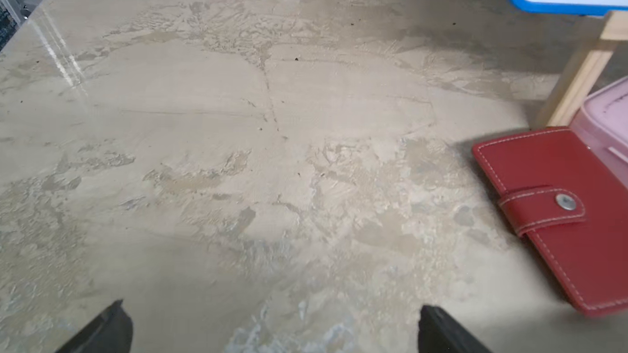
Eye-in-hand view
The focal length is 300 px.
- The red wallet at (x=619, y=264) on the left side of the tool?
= nope
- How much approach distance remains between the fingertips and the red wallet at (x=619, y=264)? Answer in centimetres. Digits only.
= 5.5
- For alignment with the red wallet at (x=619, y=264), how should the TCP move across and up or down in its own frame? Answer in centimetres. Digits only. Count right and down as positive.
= 18.0, 3.5
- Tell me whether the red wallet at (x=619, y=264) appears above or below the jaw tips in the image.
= above
